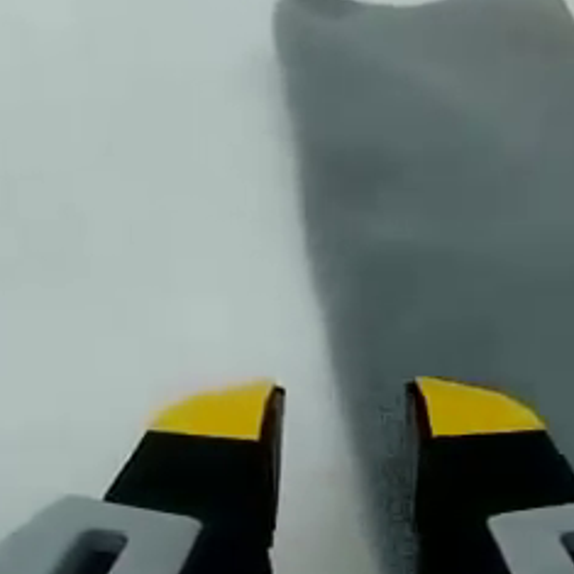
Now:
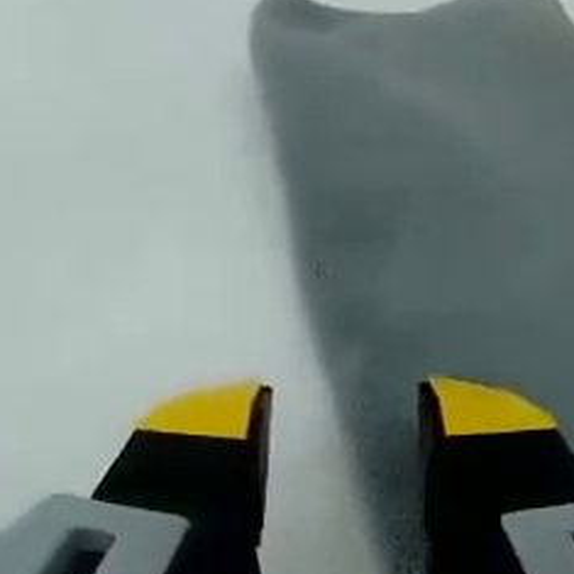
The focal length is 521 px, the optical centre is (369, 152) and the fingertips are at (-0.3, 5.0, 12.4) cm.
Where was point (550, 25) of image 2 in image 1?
[550, 15]
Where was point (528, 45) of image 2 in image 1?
[530, 33]
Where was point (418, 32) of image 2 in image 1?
[430, 23]
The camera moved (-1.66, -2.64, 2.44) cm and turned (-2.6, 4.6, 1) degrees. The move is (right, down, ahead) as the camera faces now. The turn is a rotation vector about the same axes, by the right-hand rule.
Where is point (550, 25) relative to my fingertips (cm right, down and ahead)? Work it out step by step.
In image 1: (550, 15)
Lens distortion: large, but it mostly cancels out here
With the camera's turn undone = (550, 15) rotated by (2.6, -4.6, -1) degrees = (504, -10)
Parallax in x = 504 - 550 = -46 px
Pixels from centre = 504 - 369 = 135 px
Depth = (focal length * move right - pixels from centre * move ahead) / parallax = (521 * (-1.66) - 135 * 2.44) / (-46) = (-864.86 - 329.4) / (-46) = -1194.26 / (-46) = 26.0 cm
Right of the camera ≈ 9.7 cm
Down from the camera ≈ -6.7 cm
From the fingertips = (right, down, depth) - fingertips = (9.7, -6.7, 26.0) - (-0.3, 5.0, 12.4) = (10.0, -11.7, 13.6) cm
Between the fingers? no
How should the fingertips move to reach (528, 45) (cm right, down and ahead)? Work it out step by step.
In image 1: (530, 33)
Lens distortion: small
With the camera's turn undone = (530, 33) rotated by (2.6, -4.6, -1) degrees = (484, 8)
Parallax in x = 484 - 528 = -44 px
Pixels from centre = 484 - 369 = 115 px
Depth = (focal length * move right - pixels from centre * move ahead) / parallax = (521 * (-1.66) - 115 * 2.44) / (-44) = (-864.86 - 280.6) / (-44) = -1145.46 / (-44) = 26.0 cm
Right of the camera ≈ 8.4 cm
Down from the camera ≈ -5.6 cm
From the fingertips = (right, down, depth) - fingertips = (8.4, -5.6, 26.0) - (-0.3, 5.0, 12.4) = (8.7, -10.6, 13.6) cm
Between the fingers? no
